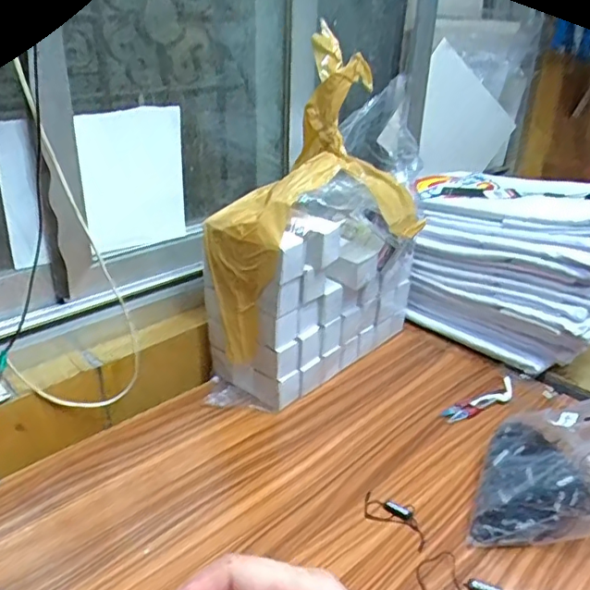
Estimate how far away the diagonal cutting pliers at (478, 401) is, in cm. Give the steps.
Opposite edges: (442, 417), (511, 379)
Physical size across the line of sight ≈ 9.9 cm
Size in the image = √((511 − 442)² + (417 − 379)²) = 79 px
Focal length ≈ 570 px
Distance = focal length × physical size / size in the image = 570 × 9.9 / 79 = 71.4 cm
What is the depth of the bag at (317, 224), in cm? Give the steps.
Opposite edges: (372, 83), (211, 362)
Physical size across the line of sight ≈ 40.4 cm
Size in the image = √((372 − 211)² + (362 − 83)²) = 322 px
Distance = focal length × physical size / size in the image = 570 × 40.4 / 322 = 71.5 cm
